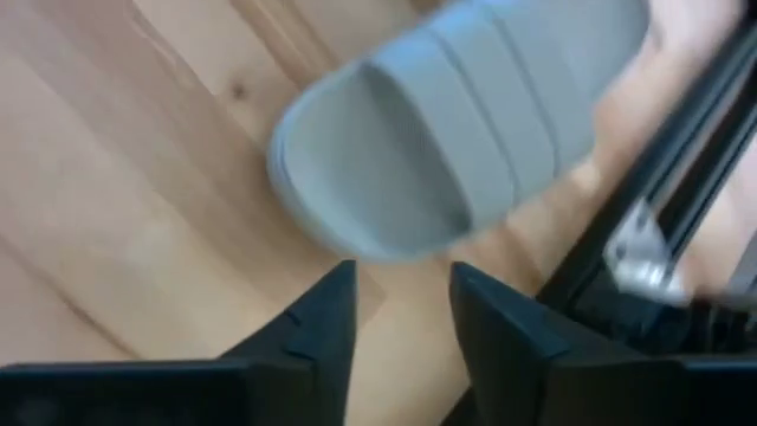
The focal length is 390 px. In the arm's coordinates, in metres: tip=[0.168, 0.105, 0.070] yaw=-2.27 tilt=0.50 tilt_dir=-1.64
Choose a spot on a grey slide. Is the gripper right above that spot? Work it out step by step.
Grey slide: at (487, 82)
Spot straight below the gripper: (329, 239)
Offset right in the image ≈ 0.059 m
Offset up in the image ≈ 0.071 m
Image right, in the arm's axes = (cos(yaw), sin(yaw)) = (cos(-2.27), sin(-2.27)) = (-0.644, -0.765)
Image up, in the arm's axes = (-sin(yaw), cos(yaw)) = (0.765, -0.644)
Move = offset right × image right + offset up × image up = 0.059 × (-0.644, -0.765) + 0.071 × (0.765, -0.644) = (0.016, -0.091) m
Goal = tip + move = (0.168, 0.105) + (0.016, -0.091) = (0.184, 0.014) m
Distance to move = √(0.016² + (-0.091)²) = 0.092 m
Lined up (within 0.02 m)? 0.092 ≥ 0.02, so no
